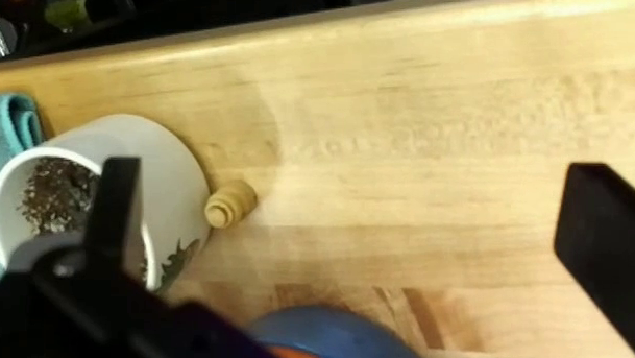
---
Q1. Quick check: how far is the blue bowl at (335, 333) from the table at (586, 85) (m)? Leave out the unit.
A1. 0.125

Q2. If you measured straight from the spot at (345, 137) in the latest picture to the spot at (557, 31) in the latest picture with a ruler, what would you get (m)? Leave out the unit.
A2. 0.085

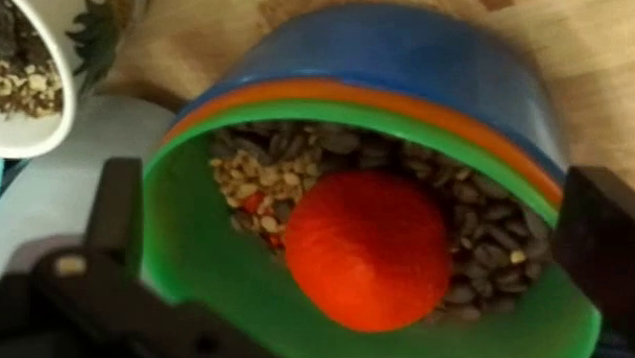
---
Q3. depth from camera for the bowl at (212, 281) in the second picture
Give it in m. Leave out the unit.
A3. 0.236

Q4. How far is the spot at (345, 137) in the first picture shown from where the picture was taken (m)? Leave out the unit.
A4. 0.299

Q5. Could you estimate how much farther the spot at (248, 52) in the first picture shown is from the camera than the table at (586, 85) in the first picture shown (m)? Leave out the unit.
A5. 0.040

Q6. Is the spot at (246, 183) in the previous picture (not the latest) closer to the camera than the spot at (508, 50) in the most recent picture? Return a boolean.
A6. false

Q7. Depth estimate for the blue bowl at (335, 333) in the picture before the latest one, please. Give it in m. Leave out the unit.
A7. 0.296

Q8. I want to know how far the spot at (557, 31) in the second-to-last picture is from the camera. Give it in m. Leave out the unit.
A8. 0.258

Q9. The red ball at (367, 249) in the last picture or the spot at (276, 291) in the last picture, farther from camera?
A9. spot at (276, 291) in the last picture

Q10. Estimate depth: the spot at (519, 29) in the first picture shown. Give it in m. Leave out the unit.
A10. 0.262

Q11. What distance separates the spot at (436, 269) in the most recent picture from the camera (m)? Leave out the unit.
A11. 0.213

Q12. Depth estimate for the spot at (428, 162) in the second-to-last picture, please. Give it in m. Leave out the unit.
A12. 0.290

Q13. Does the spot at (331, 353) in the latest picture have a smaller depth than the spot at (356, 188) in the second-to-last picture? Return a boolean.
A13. true

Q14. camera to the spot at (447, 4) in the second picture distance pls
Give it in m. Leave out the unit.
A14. 0.209

